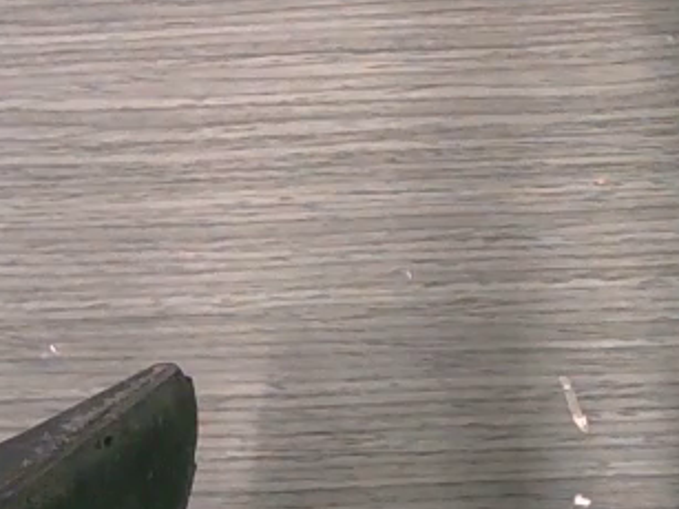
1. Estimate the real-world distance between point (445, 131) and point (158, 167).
0.059 m
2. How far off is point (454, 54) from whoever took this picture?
0.201 m
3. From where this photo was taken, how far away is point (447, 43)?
0.202 m
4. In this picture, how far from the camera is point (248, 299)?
0.190 m
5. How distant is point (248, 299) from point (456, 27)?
0.072 m
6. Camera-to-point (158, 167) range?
0.204 m
